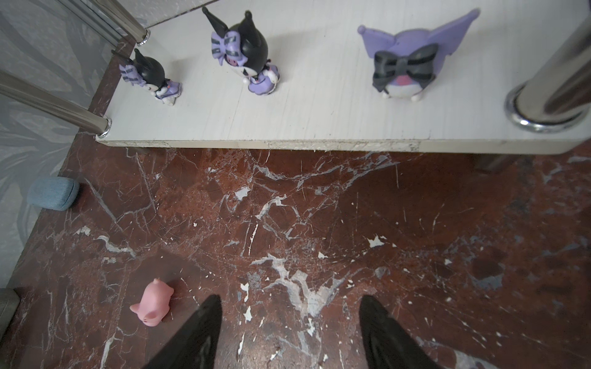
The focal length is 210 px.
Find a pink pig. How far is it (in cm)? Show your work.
Position in the image: (152, 308)
Opposite edges: (143, 293), (167, 313)
Size in the image = sqrt((167 - 143)**2 + (313 - 293)**2) = 31 px
Physical size ~ 3.4 cm
Depth = focal length * physical size / size in the image = 210 * 3.4 / 31 = 23.0 cm
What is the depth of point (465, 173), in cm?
17.0
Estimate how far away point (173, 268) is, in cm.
26.8
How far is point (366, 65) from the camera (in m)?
0.160
